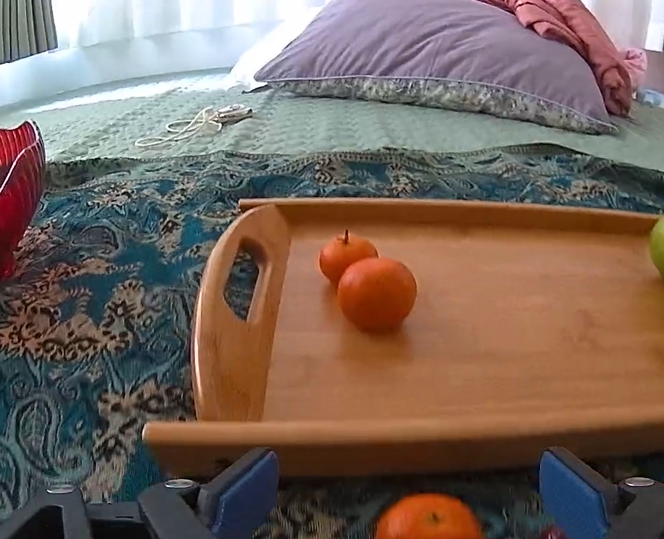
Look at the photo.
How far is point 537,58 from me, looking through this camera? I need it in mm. 903 mm
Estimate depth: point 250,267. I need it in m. 0.352 m
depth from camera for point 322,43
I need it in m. 1.014 m
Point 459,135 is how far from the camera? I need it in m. 0.774 m
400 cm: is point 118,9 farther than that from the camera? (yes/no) No
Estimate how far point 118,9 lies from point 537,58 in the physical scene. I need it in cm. 133.0 cm
